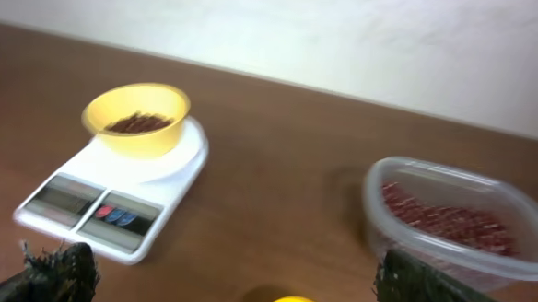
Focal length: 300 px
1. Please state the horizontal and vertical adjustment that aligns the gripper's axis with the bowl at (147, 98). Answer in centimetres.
13.0 centimetres to the left, 3.3 centimetres down
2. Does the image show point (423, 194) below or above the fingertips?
Above
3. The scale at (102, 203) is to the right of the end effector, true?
No
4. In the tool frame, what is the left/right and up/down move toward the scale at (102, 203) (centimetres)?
15.2 centimetres to the left, 11.6 centimetres down
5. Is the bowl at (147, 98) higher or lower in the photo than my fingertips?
Higher
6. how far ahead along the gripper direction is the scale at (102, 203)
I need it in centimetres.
19.9 centimetres
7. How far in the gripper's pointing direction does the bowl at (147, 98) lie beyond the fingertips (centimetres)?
33.2 centimetres
